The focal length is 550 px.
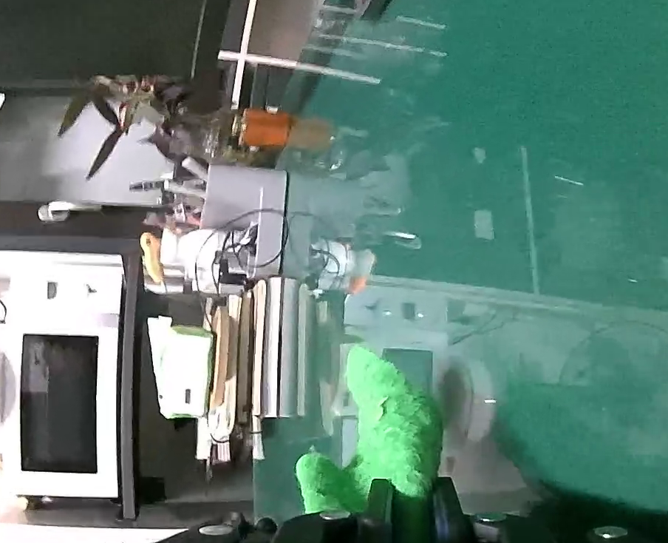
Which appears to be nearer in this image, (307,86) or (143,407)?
(307,86)

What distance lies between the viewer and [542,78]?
0.174 m

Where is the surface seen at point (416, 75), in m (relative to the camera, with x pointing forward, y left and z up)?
(0.283, -0.041, 0.107)

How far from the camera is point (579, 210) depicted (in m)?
0.151

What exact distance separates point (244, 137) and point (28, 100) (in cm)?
100.9

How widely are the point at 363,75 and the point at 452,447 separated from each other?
0.270m

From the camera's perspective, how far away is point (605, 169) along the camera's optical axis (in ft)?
0.464

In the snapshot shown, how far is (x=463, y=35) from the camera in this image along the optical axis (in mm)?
235

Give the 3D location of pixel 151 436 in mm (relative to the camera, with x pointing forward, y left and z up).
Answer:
(1114, 405, -342)

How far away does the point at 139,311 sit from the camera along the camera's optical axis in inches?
40.30

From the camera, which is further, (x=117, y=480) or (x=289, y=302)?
(x=117, y=480)

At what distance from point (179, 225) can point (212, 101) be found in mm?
205

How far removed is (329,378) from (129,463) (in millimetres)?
700

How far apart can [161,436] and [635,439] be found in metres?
1.142

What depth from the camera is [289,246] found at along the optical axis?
21.89 inches

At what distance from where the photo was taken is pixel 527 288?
17.3 centimetres

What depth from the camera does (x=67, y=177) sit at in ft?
4.287

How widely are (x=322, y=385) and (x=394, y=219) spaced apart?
0.162m

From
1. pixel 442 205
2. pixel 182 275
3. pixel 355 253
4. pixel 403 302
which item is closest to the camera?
pixel 442 205

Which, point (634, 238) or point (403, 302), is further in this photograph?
point (403, 302)

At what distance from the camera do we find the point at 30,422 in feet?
2.962

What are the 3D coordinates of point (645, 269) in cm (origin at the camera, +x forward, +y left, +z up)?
(12.4, -7.8, 0.3)

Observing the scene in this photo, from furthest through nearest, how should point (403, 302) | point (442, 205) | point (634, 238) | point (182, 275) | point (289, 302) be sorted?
point (182, 275) > point (289, 302) > point (403, 302) > point (442, 205) > point (634, 238)
